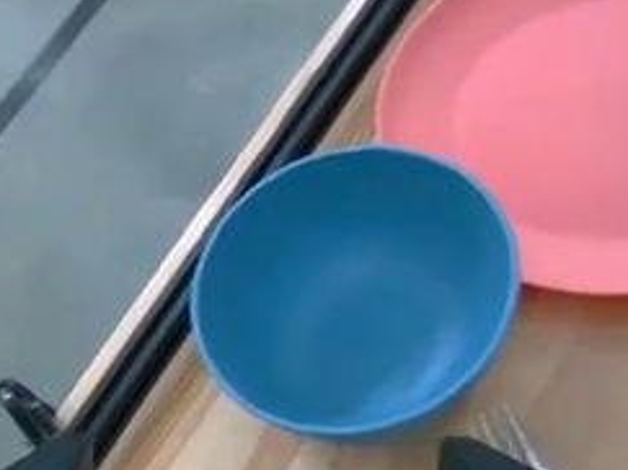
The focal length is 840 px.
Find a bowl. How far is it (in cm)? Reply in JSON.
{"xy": [355, 287], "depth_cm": 44.0}
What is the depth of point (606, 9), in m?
0.483
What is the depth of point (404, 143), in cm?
48.2
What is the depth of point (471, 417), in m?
0.405
